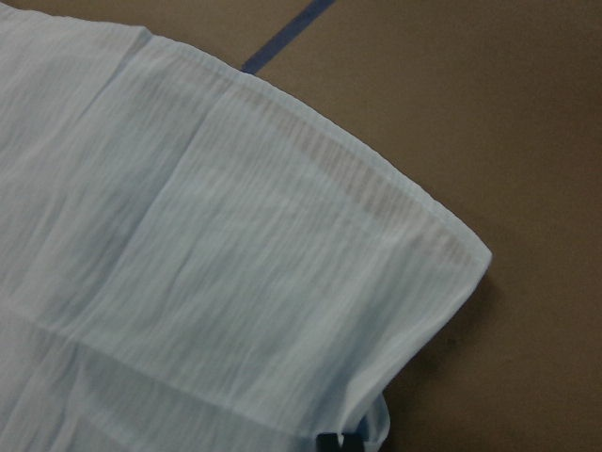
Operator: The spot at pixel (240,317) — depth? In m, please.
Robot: about 0.186m
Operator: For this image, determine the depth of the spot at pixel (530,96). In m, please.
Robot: about 0.198m
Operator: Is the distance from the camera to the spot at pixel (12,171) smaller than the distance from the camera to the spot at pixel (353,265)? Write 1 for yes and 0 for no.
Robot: 0
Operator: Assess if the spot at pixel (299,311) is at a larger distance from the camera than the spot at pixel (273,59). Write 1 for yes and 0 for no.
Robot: 0
